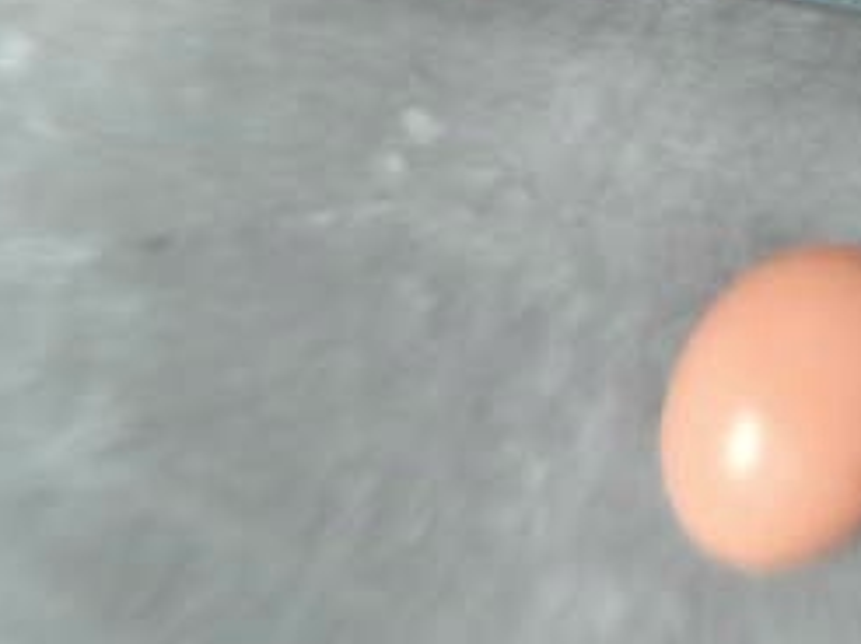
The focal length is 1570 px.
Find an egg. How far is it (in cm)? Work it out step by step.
Position in the image: (799, 393)
Edges: (798, 250), (798, 565)
Size in the image = 565 - 250 = 315 px
Actual size ~ 5.5 cm
Depth = focal length * actual size / size in the image = 1570 * 5.5 / 315 = 27.4 cm
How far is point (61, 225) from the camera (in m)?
0.383
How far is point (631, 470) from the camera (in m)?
0.308
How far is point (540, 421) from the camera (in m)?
0.319
